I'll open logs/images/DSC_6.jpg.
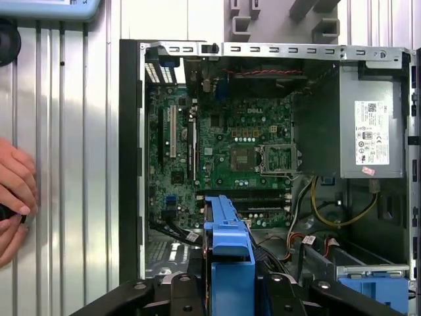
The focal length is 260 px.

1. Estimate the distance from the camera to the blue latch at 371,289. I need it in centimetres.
Estimated at 30.4 centimeters.
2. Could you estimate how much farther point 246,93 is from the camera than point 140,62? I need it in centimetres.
About 7.9 centimeters further away.
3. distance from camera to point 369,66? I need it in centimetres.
I'd estimate 30.4 centimeters.
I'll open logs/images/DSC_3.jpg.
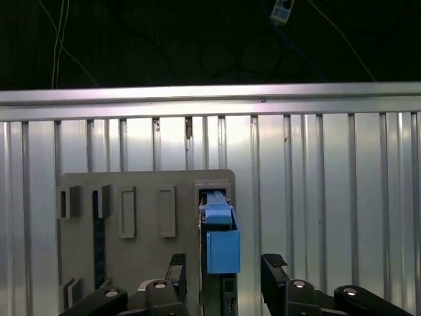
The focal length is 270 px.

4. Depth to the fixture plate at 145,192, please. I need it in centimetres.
Depth: 31.6 centimeters.
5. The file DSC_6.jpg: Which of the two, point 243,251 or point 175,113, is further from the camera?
My answer is point 175,113.
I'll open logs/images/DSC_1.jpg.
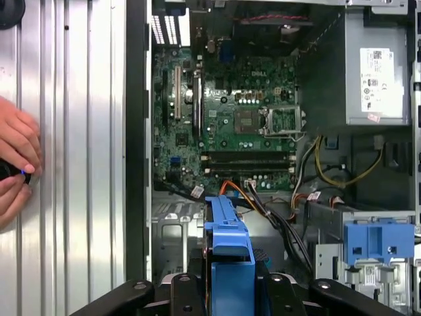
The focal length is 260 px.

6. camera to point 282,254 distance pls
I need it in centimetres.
Maybe 46.7 centimeters.
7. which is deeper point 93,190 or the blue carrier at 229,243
Point 93,190, by depth.
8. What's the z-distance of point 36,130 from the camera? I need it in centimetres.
About 43.5 centimeters from the camera.
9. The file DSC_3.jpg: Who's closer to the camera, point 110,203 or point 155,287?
Looks like point 155,287.
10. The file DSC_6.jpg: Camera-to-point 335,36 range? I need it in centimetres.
Looks like 43.2 centimeters.
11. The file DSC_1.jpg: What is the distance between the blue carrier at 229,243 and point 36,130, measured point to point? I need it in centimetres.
Straight line: 43.7 centimeters.
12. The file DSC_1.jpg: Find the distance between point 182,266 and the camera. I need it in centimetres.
That's 45.2 centimeters.
